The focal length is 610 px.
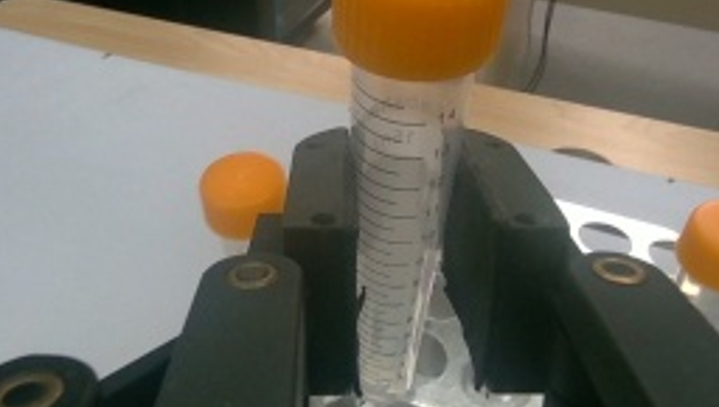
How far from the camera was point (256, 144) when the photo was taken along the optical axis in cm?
37.3

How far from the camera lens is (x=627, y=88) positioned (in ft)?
5.760

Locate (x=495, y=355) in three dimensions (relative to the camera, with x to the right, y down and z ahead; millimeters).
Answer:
(18, 20, 83)

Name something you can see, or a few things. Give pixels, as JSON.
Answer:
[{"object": "clear graduated tube", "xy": [408, 231]}]

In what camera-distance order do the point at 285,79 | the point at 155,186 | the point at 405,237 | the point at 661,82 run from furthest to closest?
1. the point at 661,82
2. the point at 285,79
3. the point at 155,186
4. the point at 405,237

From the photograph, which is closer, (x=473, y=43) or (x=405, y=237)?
(x=473, y=43)

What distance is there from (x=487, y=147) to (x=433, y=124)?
0.076 feet

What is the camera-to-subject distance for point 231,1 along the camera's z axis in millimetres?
1507

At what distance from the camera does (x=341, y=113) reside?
1.316 ft

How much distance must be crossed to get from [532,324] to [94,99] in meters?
0.394

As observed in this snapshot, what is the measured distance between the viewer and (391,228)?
0.292 ft

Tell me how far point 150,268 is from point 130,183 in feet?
0.227

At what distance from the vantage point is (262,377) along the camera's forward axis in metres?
0.057

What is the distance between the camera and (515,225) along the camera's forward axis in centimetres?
7.6

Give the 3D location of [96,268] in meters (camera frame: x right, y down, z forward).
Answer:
(-0.126, 0.031, 0.293)

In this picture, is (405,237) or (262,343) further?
(405,237)

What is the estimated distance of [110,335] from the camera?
26.3 cm

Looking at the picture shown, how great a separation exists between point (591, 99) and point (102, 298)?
1.650 meters
